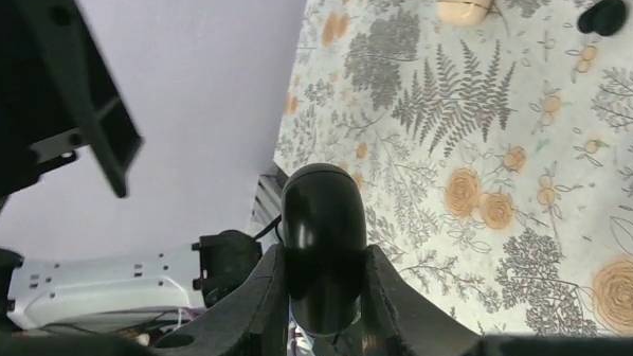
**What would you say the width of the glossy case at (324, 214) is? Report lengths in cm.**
~2.3 cm.

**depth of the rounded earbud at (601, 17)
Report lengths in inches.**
~10.3 in.

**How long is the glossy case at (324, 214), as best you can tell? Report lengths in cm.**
~5.3 cm.

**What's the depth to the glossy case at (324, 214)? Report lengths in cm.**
~12.2 cm.

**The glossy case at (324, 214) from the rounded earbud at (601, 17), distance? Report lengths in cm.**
~23.8 cm.

